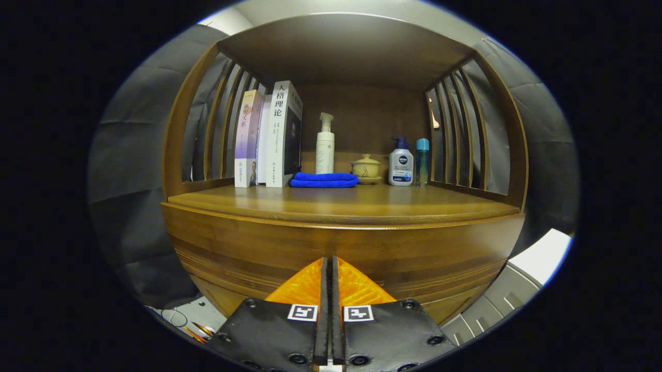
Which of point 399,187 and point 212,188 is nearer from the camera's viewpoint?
point 212,188

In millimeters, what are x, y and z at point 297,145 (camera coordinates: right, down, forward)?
(-98, -141, 421)

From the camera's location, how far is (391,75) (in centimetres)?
35.3

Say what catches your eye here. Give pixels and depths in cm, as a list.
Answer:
- wooden cabinet (341, 248): 14.2 cm
- countertop (341, 202): 20.4 cm
- folded blue towel (325, 178): 33.4 cm

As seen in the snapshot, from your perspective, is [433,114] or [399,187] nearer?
[399,187]

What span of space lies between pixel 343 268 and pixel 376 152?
0.425 m

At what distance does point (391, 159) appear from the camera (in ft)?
1.307

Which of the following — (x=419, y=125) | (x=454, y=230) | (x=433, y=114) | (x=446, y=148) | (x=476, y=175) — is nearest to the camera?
(x=454, y=230)

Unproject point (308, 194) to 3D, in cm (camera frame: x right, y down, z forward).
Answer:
(-4.0, 0.3, 25.1)

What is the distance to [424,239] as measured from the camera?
0.137 m

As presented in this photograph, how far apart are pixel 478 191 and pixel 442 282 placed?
0.221 metres

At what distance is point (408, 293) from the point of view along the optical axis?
146mm

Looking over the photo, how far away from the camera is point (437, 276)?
0.142 metres

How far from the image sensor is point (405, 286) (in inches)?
5.70

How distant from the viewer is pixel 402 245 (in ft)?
0.456

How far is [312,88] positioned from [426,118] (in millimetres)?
386

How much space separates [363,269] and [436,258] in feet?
0.252

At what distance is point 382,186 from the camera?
15.05 inches
